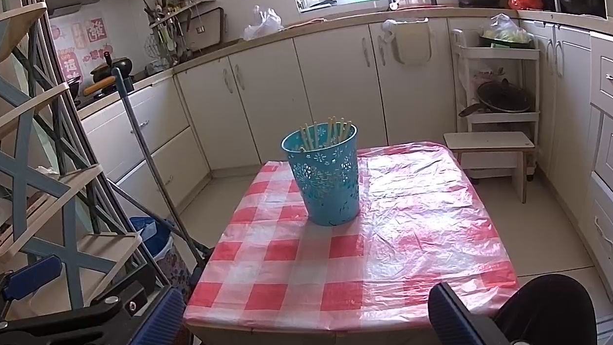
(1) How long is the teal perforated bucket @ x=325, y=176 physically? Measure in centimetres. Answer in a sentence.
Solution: Lengthwise, the teal perforated bucket @ x=325, y=176 comes in at around 19.7 centimetres.
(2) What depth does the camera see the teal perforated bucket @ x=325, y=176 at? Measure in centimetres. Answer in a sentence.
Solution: The teal perforated bucket @ x=325, y=176 sits 49.3 centimetres from the camera.
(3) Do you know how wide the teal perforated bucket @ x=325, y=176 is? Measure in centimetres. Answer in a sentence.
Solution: From the image, the width of the teal perforated bucket @ x=325, y=176 is estimated at 11.1 centimetres.
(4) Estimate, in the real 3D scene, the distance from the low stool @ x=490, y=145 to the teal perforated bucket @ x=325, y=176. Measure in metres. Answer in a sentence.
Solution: Going straight from the low stool @ x=490, y=145 to the teal perforated bucket @ x=325, y=176 covers 0.876 metres.
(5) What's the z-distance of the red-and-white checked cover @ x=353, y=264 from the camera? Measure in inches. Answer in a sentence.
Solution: The distance from the camera to the red-and-white checked cover @ x=353, y=264 is 18.1 inches.
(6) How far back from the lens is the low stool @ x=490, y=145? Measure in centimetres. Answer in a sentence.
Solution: The camera is separated from the low stool @ x=490, y=145 by 100.5 centimetres.
